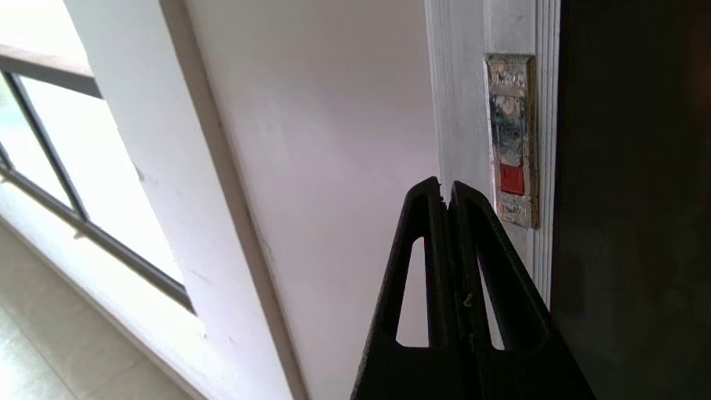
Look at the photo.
Q1. What distance is point (369, 97) from the camera at?
A1. 60.5cm

Q2. Could you estimate how far point (143, 38) is from the camera?
A2. 89.8cm

Q3. the depth at point (132, 309)?
A3. 205.4cm

Q4. Need to know if point (43, 143) is further from the camera than point (38, 228). Yes or no?
A4. no

Q5. Depth reading at point (374, 27)?
A5. 54.8cm

Q6. What depth does the camera see point (415, 89) at?
A6. 54.5cm

Q7. What is the distance between point (415, 89) and point (143, 38), measured point to point?
A7. 56.9cm

Q8. How far from point (132, 309) is point (374, 27)?
A8. 184.8cm

